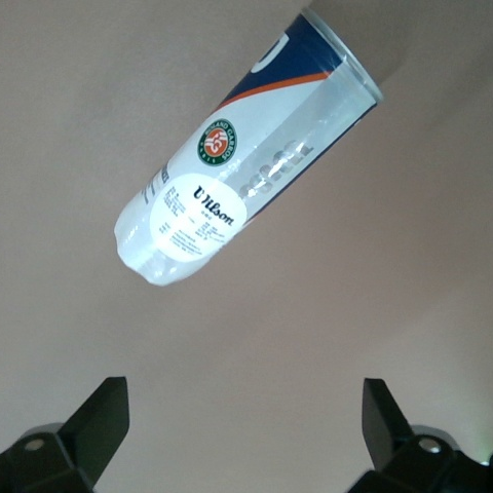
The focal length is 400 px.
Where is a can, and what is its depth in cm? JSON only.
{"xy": [309, 89], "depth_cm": 22.7}
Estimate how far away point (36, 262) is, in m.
0.371
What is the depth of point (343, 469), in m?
0.537
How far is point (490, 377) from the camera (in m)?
0.449
